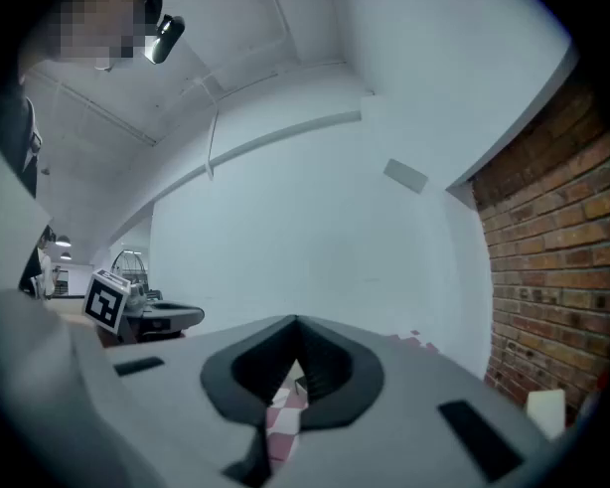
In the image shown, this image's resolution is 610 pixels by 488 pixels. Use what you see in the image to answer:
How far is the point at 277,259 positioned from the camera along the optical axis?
0.817 metres

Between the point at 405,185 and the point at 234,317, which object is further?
the point at 234,317

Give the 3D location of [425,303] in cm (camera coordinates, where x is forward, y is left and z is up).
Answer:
(60.0, -60.0, -29.8)

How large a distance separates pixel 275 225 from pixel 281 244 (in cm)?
11.8

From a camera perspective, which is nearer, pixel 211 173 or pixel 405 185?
pixel 405 185

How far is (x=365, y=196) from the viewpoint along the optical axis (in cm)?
74.9

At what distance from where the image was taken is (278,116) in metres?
0.902

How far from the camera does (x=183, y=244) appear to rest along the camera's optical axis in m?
1.038

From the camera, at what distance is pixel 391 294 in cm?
65.3

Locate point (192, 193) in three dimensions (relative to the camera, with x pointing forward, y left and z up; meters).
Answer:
(1.096, 0.985, 0.442)

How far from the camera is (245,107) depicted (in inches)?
39.97

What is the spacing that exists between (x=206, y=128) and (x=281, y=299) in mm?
1730

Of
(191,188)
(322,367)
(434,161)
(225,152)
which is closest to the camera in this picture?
(322,367)

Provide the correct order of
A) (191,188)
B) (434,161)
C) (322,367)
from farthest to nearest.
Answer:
(191,188), (434,161), (322,367)

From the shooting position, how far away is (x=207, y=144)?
1047 millimetres

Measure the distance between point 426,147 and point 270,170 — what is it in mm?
889

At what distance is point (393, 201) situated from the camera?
0.709 m

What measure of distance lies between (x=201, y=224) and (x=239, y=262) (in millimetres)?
492

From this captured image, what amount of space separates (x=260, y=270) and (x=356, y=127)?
1.095m

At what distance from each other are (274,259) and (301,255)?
0.510ft

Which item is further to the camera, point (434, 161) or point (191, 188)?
point (191, 188)

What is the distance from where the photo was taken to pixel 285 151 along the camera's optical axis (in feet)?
2.989

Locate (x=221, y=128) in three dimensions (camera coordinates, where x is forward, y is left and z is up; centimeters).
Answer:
(104.7, 75.5, 103.6)
